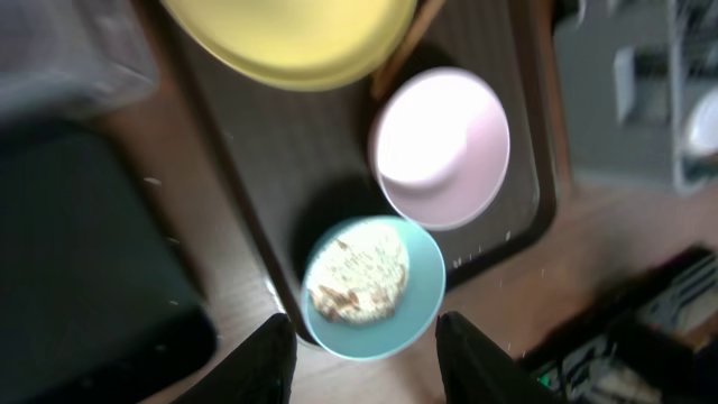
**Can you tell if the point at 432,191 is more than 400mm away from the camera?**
no

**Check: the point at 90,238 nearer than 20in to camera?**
yes

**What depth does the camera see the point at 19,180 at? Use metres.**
about 0.230m

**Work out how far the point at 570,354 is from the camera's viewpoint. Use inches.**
about 16.8in

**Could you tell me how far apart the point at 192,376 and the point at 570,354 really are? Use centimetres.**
about 40.8cm

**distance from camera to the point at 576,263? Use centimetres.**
about 42.7cm

